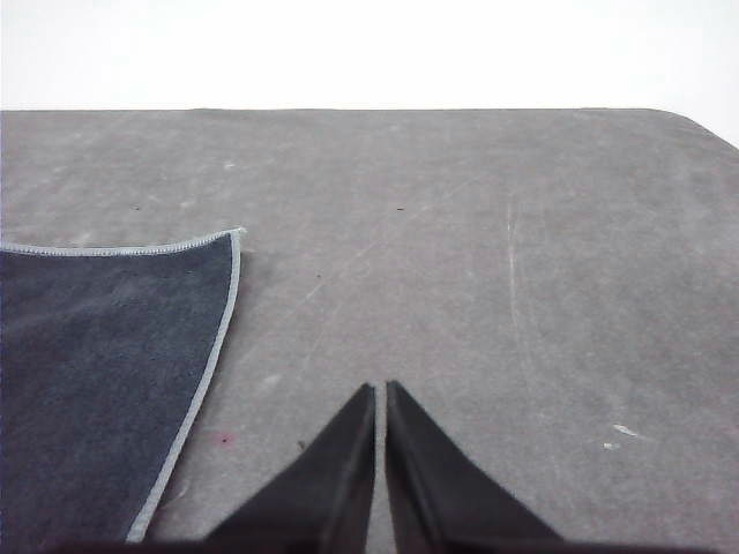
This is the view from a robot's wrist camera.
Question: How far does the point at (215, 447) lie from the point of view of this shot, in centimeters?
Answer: 24.7

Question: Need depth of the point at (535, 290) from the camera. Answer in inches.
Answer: 13.8

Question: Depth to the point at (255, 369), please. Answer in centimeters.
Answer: 28.9

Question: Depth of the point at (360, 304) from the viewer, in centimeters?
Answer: 33.8

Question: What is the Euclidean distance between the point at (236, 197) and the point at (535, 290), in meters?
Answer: 0.273

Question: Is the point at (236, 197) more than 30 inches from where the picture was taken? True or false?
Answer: false

